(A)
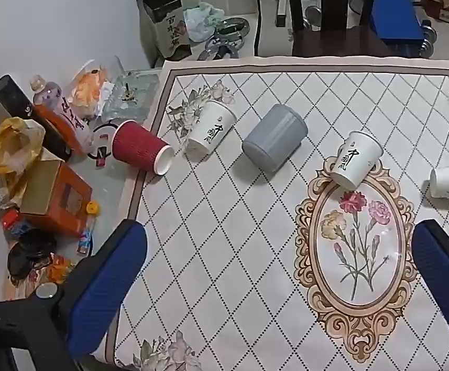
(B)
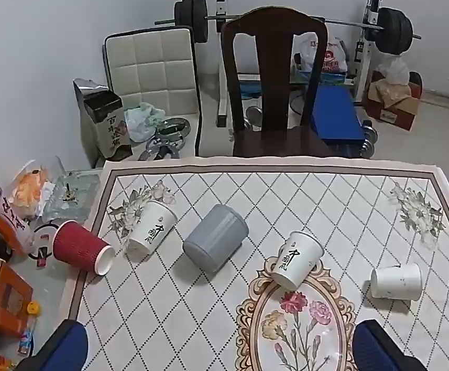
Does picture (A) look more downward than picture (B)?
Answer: yes
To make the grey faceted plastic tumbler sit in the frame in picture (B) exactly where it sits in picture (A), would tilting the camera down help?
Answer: yes
